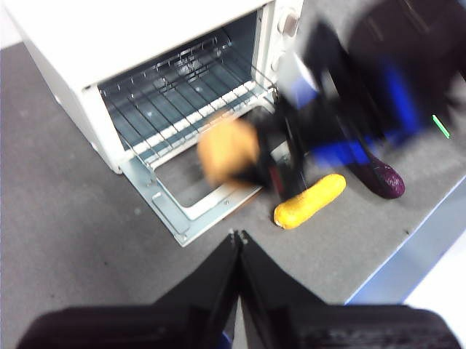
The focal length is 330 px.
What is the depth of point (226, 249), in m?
0.110
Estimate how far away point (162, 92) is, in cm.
59.2
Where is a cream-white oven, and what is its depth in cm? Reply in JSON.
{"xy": [141, 72], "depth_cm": 60.6}
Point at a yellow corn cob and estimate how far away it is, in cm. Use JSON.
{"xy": [296, 210], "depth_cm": 47.1}
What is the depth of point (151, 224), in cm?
49.2
